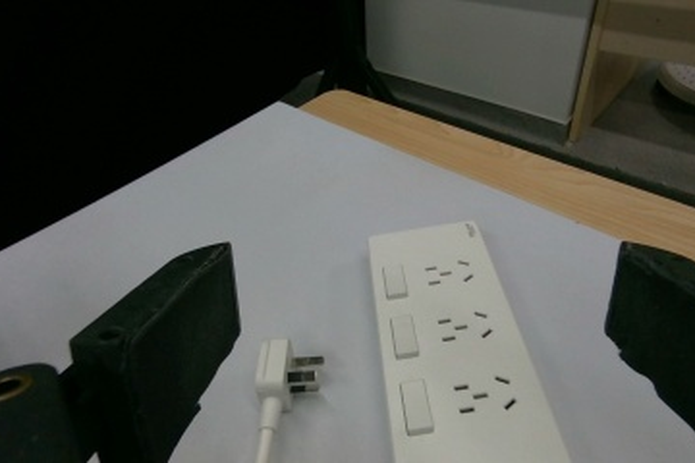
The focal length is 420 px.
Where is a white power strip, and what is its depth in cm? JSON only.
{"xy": [454, 355], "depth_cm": 24.4}
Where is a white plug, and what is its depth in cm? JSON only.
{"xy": [284, 375], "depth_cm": 24.0}
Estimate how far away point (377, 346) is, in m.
0.283
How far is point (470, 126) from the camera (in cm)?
157.8
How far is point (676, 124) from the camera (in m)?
1.489
